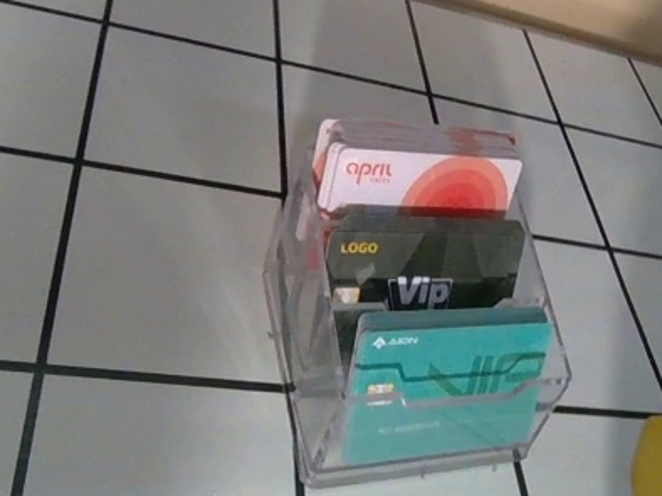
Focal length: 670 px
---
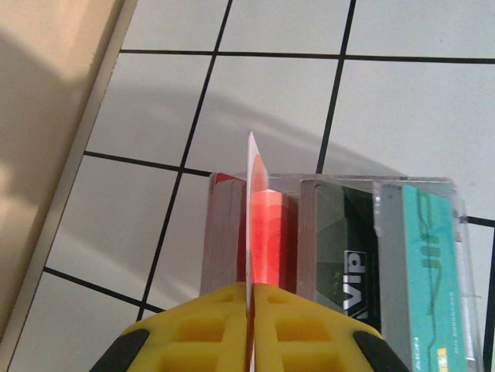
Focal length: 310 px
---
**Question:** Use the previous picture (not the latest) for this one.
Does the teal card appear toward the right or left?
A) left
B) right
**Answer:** B

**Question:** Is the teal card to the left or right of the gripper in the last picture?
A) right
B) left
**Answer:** A

